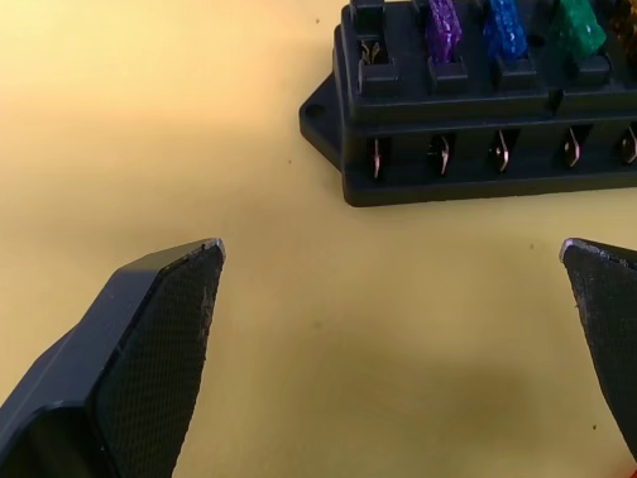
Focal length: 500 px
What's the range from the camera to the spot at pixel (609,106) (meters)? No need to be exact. The depth is 0.12 m.
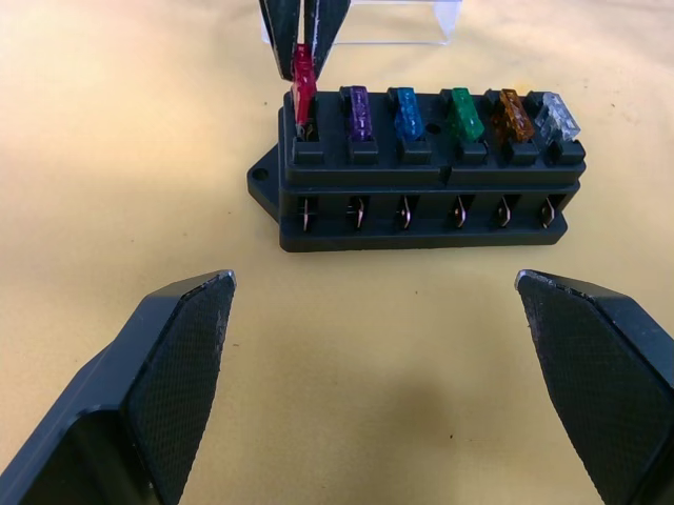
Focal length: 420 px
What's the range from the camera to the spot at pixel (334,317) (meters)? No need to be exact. The depth is 0.13 m.
